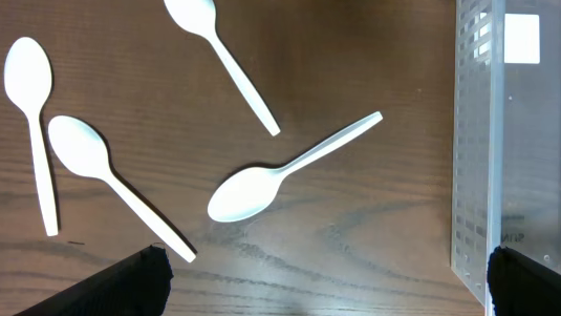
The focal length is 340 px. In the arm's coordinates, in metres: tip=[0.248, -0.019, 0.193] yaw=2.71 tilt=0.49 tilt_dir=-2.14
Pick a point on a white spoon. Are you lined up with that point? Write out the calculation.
White spoon: pixel (79, 145)
Where the gripper would land: (307, 190)
Gap right in the picture ≈ -0.195 m
Gap up in the picture ≈ 0.037 m
Picture right, in the arm's axes = (cos(yaw), sin(yaw)) = (cos(2.71), sin(2.71)) = (-0.908, 0.418)
Picture up, in the arm's axes = (-sin(yaw), cos(yaw)) = (-0.418, -0.908)
Move = gap right × picture right + gap up × picture up = -0.195 × (-0.908, 0.418) + 0.037 × (-0.418, -0.908) = (0.162, -0.115) m
Target = tip + move = (0.248, -0.019) + (0.162, -0.115) = (0.410, -0.134) m
Length of the move = √(0.162² + (-0.115)²) = 0.199 m
Lined up (within 0.02 m)? 0.199 ≥ 0.02, so no
